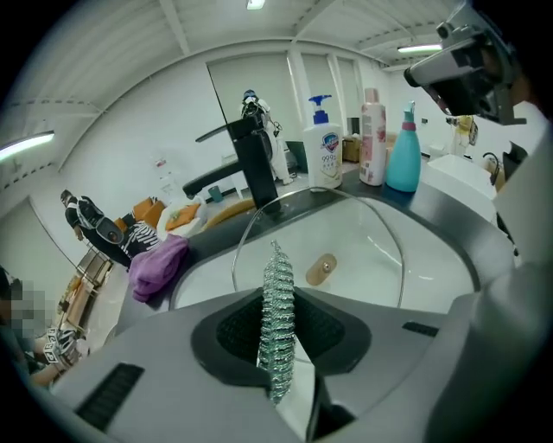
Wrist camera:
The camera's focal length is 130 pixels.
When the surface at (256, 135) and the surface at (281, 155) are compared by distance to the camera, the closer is the surface at (256, 135).
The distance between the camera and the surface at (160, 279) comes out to 6.7 inches.
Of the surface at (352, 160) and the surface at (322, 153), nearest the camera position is the surface at (322, 153).
